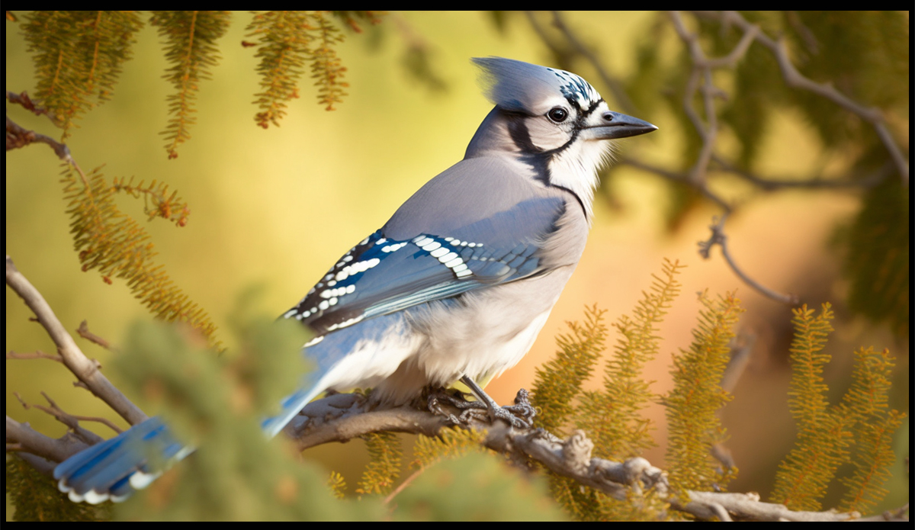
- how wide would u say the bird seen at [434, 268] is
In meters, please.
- Maybe 0.088 m.
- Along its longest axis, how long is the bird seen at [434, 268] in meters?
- My estimate is 0.255 m.
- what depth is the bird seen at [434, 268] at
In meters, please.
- Roughly 0.375 m from the viewpoint.
